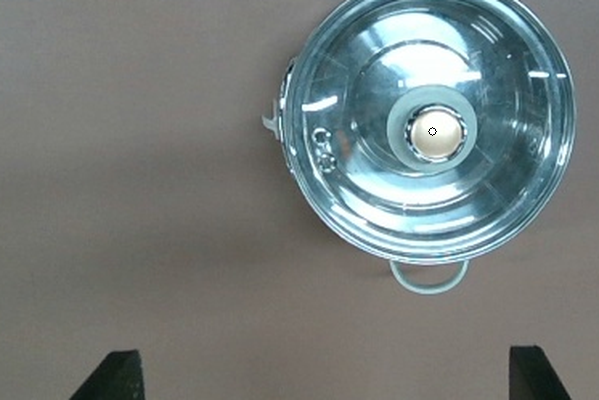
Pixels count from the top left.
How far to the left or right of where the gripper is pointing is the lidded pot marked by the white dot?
I need to move sideways to line up with the lidded pot marked by the white dot, and the move is 6.1 centimetres to the right.
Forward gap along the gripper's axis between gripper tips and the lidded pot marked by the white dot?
In the gripper's forward direction, the gap from the tips to the lidded pot marked by the white dot measures 30.1 centimetres.
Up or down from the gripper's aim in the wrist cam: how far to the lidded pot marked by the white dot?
Aligning the fingers with the lidded pot marked by the white dot, as seen in the wrist camera, takes a vertical move of 2.6 centimetres up.
